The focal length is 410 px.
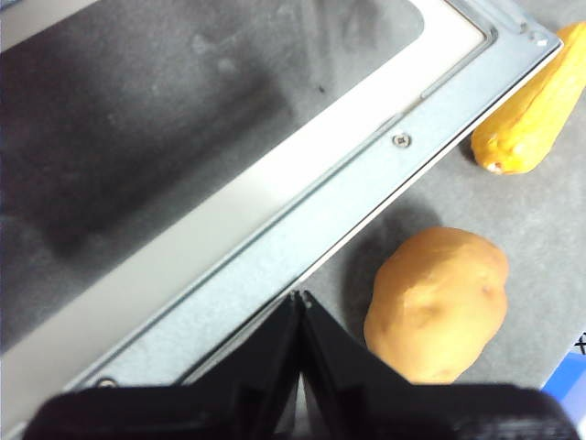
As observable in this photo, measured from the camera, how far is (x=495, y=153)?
0.858 ft

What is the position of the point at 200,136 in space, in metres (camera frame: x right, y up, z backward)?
(-0.054, 0.046, -0.227)

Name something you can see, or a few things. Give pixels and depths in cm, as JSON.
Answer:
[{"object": "tan-orange potato", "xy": [437, 303], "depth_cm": 21.0}]

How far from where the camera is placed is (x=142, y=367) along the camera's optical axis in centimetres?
14.2

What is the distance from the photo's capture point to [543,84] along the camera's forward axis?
0.27 metres

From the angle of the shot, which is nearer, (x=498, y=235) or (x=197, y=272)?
(x=197, y=272)

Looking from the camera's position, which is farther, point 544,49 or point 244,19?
point 244,19

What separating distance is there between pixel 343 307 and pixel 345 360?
16.7 cm

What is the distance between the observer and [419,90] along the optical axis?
0.18 meters

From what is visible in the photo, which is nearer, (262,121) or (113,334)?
(113,334)

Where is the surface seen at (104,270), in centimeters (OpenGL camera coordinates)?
(-9.5, -2.5, -20.5)

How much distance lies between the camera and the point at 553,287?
12.05 inches

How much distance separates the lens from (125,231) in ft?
0.69

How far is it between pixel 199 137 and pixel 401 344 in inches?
6.00

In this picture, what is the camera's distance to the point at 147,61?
219 millimetres

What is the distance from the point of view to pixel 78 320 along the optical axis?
0.513 feet

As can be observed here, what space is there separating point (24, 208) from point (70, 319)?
2.92 inches

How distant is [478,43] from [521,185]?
14.9cm
